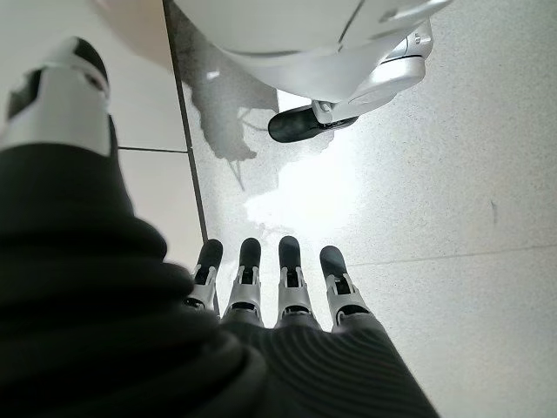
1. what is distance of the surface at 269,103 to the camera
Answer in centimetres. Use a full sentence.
The distance from the camera to the surface at 269,103 is 57.0 cm.
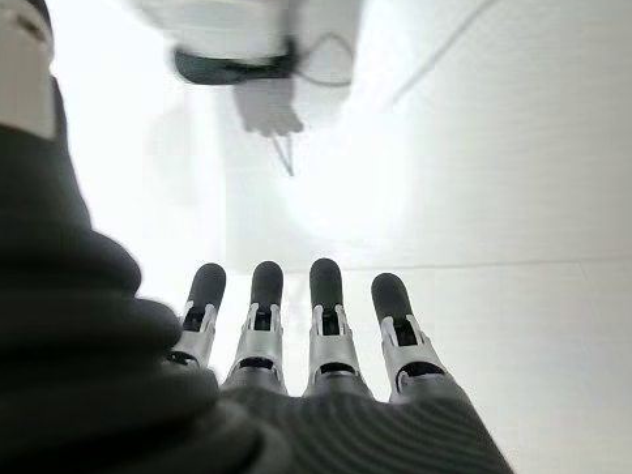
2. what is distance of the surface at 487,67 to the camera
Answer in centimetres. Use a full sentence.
The distance from the camera to the surface at 487,67 is 58.5 cm.
